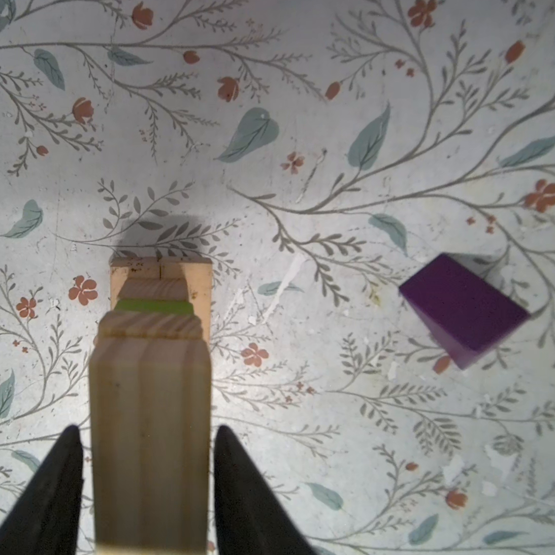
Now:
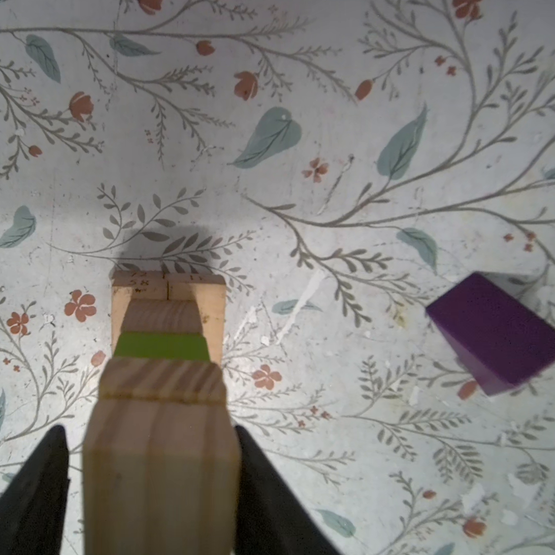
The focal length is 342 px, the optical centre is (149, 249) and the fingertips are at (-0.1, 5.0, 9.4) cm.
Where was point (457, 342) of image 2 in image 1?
[428, 318]
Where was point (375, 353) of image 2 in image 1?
[354, 331]
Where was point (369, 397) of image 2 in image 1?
[350, 372]
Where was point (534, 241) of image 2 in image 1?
[495, 224]
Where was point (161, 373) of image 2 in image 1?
[150, 319]
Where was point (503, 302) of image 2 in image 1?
[469, 280]
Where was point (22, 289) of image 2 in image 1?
[30, 275]
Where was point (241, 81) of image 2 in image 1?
[224, 85]
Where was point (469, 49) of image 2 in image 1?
[425, 53]
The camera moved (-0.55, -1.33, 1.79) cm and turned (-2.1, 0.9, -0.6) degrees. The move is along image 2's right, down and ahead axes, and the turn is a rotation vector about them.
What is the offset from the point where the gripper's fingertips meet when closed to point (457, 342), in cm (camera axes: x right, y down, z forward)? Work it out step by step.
Match in image 1: (428, 318)
Lens distortion: small
Corrected for the turn = (428, 318) rotated by (2.1, -0.9, 0.6) degrees = (417, 307)
Parallax in x = 417 - 457 = -40 px
Pixels from centre = 417 - 149 = 268 px
Depth = (focal length * move right - pixels from centre * move ahead) / parallax = (342 * (-0.55) - 268 * 1.79) / (-40) = (-188.1 - 479.72) / (-40) = -667.82 / (-40) = 16.7 cm
Right of the camera: about 15.1 cm
Down from the camera: about 4.3 cm
Offset = (right, down, depth) - fingertips = (15.1, 4.3, 16.7) - (-0.1, 5.0, 9.4) = (15.2, -0.7, 7.3) cm
Between the fingers? no
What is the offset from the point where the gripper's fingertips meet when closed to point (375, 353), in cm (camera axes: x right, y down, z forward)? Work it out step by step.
Match in image 1: (354, 331)
Lens distortion: small
Corrected for the turn = (354, 331) rotated by (2.1, -0.9, 0.6) degrees = (344, 319)
Parallax in y = 319 - 353 = -34 px
Pixels from centre = 319 - 249 = 70 px
Depth = (focal length * move down - pixels from centre * move ahead) / parallax = (342 * (-1.33) - 70 * 1.79) / (-34) = (-454.86 - 125.3) / (-34) = -580.16 / (-34) = 17.1 cm
Right of the camera: about 11.4 cm
Down from the camera: about 4.9 cm
Offset = (right, down, depth) - fingertips = (11.4, 4.9, 17.1) - (-0.1, 5.0, 9.4) = (11.5, -0.1, 7.7) cm
Between the fingers? no
